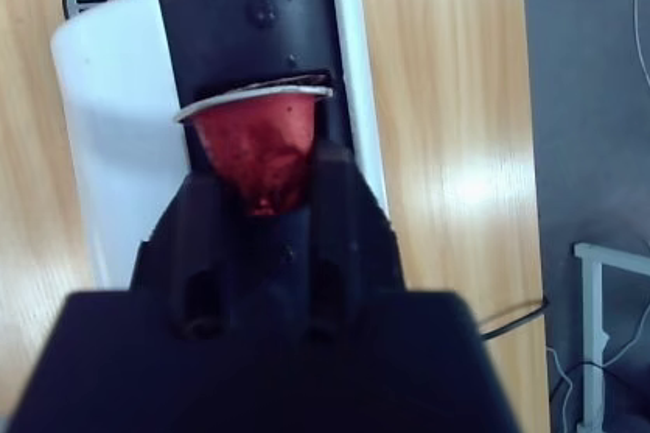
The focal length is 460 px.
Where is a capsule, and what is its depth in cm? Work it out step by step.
Position in the image: (263, 147)
Opposite edges: (255, 90), (265, 216)
Size in the image = sqrt((265 - 255)^2 + (216 - 90)^2) = 126 px
Physical size ≈ 2.8 cm
Distance from the camera = focal length * physical size / size in the image = 460 * 2.8 / 126 = 10.2 cm
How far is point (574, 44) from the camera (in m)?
1.51
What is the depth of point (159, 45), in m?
0.11
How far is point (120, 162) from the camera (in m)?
0.12
